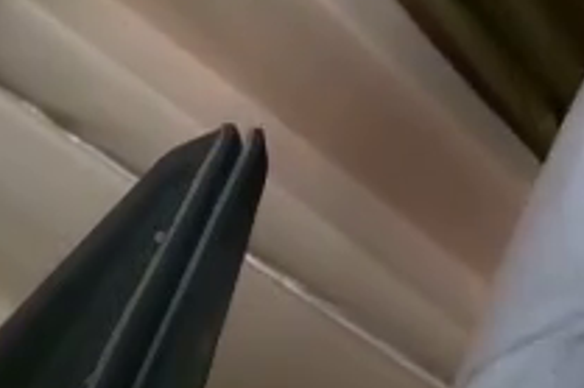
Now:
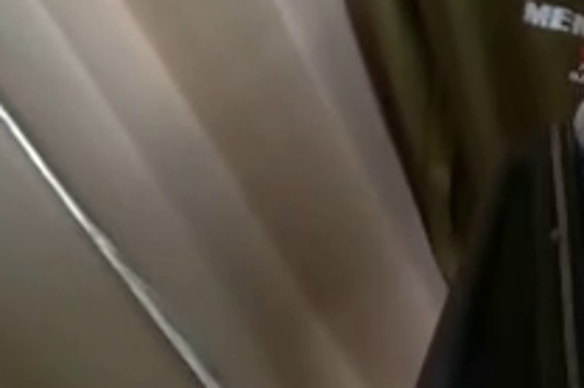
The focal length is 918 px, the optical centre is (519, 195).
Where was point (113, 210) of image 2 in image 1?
[288, 253]
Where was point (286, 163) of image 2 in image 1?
[410, 160]
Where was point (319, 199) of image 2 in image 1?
[451, 181]
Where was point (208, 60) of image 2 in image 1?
[311, 97]
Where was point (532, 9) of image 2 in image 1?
out of view
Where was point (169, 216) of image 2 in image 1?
[334, 241]
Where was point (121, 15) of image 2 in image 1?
[229, 88]
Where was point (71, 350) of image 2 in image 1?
[302, 382]
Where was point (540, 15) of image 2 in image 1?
out of view
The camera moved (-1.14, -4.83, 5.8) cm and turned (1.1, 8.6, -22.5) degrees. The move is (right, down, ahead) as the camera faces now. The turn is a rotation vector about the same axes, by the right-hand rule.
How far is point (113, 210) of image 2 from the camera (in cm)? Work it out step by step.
Same point in image 1: (288, 253)
Lens distortion: small
Without the rotation = (288, 253) rotated by (-1.1, -8.6, 22.5) degrees = (129, 148)
Shift in y = 148 - 210 = -62 px
Pixels from centre = 148 - 195 = -47 px
Depth = (focal length × move down - pixels from centre × move ahead) / shift = (918 × (-4.83) - (-47) × 5.8) / (-62) = (-4433.94 - (-272.6)) / (-62) = -4161.34 / (-62) = 67.1 cm
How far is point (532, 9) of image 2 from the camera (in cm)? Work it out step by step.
Same point in image 1: out of view, so can't triangulate
Estimated depth ≈ 76.6 cm
